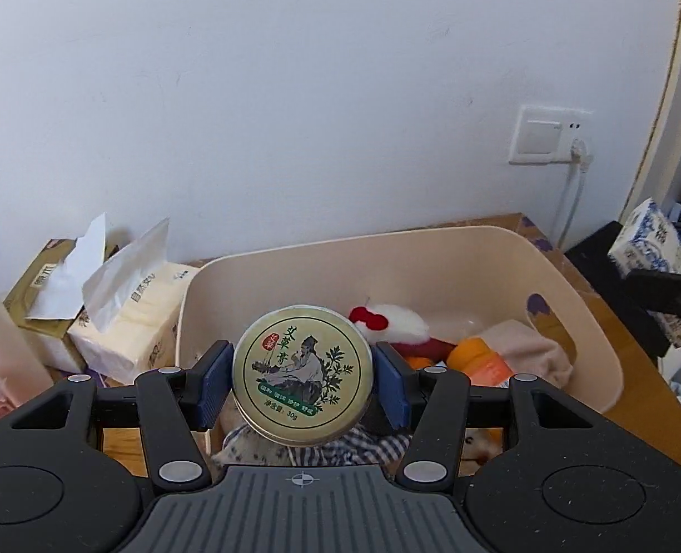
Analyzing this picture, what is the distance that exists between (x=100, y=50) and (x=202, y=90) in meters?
0.120

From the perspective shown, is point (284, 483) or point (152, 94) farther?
point (152, 94)

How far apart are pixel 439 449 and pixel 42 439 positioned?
0.076 m

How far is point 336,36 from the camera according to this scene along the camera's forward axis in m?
0.368

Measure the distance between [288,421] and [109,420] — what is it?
0.055 metres

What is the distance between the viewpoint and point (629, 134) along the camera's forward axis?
0.488 metres

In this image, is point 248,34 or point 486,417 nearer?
point 486,417

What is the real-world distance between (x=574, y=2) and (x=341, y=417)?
0.513m

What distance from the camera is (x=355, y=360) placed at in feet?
0.421

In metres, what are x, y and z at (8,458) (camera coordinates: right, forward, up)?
(-0.059, 0.051, -0.034)

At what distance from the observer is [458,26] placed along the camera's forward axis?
374 mm

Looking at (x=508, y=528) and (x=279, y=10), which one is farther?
(x=279, y=10)

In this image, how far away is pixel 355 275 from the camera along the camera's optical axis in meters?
0.360

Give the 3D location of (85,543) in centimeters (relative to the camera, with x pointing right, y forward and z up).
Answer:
(-3.4, 4.0, -3.8)

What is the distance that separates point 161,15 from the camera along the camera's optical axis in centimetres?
31.6

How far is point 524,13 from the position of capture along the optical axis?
36.4 centimetres

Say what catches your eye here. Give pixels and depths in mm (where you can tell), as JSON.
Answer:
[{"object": "orange bottle", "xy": [480, 360]}, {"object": "beige bin", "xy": [416, 249], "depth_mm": 352}, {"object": "round gold balm tin", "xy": [302, 374], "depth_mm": 126}, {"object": "wall socket", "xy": [550, 135]}]

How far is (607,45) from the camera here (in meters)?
0.390
